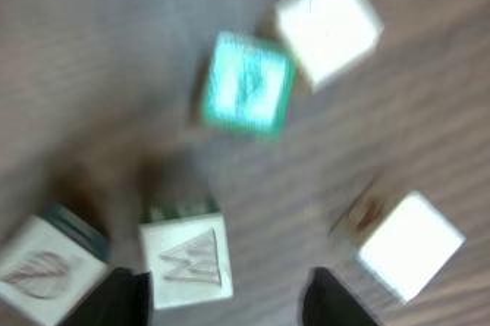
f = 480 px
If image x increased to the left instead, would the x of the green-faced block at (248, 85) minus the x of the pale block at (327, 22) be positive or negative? Positive.
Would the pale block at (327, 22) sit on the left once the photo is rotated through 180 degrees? Yes.
